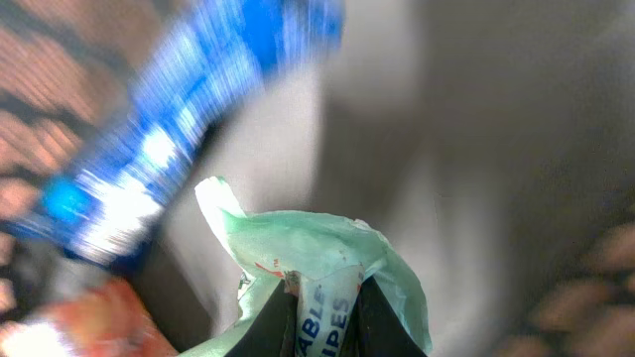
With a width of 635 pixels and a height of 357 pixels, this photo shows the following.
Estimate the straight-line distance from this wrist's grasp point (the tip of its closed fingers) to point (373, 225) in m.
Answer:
0.083

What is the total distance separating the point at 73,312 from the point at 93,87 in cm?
10.8

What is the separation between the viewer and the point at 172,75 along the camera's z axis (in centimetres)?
14.0

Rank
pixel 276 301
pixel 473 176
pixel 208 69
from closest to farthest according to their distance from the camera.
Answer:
pixel 276 301 < pixel 208 69 < pixel 473 176

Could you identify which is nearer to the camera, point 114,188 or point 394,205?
point 114,188

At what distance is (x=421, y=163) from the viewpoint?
0.169m

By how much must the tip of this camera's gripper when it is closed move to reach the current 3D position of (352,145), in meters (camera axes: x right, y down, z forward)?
(0.018, -0.052, 0.077)

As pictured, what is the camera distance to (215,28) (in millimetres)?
137

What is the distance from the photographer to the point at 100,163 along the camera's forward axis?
0.144 m

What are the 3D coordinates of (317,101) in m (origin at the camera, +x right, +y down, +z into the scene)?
(-0.002, -0.042, 0.173)

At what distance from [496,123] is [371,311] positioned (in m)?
0.138

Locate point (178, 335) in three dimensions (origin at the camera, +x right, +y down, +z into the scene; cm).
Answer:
(-8.1, 9.0, 18.3)

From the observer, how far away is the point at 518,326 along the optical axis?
160 mm

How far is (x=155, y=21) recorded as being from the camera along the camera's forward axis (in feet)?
0.529

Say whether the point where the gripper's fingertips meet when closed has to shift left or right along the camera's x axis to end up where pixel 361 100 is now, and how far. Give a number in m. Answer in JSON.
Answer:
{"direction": "right", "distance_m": 0.023}

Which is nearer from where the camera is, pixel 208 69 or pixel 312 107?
pixel 208 69

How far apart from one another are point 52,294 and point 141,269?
5.5 cm

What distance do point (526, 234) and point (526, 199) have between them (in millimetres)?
18

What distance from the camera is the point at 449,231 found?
0.551ft

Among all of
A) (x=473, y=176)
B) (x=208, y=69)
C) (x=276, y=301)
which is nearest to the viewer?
(x=276, y=301)

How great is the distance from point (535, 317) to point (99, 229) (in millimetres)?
212

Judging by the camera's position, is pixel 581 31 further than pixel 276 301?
Yes

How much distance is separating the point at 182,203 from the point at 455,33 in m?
0.173

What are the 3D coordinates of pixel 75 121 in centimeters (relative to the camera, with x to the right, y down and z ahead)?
(-12.4, -3.0, 16.2)

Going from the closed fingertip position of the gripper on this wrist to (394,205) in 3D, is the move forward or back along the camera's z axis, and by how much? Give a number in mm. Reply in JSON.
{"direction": "forward", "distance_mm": 76}

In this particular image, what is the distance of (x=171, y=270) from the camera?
0.182 m

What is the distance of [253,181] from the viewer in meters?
0.177
